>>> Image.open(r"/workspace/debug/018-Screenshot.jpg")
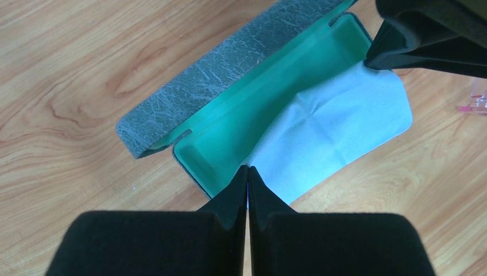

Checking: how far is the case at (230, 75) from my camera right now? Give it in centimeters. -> Approximately 10.0 centimetres.
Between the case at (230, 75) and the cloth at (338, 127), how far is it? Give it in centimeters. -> ~10.5 centimetres
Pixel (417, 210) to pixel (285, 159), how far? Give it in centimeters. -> ~13.2 centimetres
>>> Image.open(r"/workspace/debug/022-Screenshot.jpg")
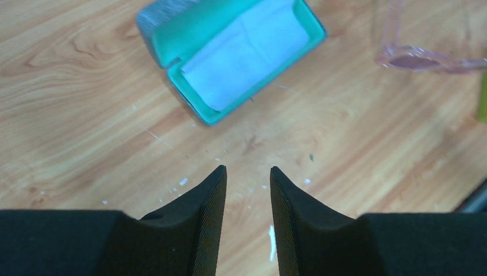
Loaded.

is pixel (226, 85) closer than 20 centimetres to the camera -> No
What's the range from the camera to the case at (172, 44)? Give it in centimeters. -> Depth: 20.0 centimetres.
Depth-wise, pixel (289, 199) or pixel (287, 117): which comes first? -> Pixel (289, 199) is closest.
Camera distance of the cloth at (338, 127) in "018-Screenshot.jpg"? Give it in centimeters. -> I'd say 17.5 centimetres.
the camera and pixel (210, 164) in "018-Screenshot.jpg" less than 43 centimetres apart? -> Yes
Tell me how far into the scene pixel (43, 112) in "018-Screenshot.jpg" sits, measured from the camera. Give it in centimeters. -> Its depth is about 16.8 centimetres.
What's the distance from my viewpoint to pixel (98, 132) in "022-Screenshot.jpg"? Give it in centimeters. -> Pixel (98, 132) in "022-Screenshot.jpg" sits about 22.3 centimetres away.
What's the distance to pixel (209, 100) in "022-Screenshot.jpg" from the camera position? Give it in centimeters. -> It's roughly 24.0 centimetres from the lens.
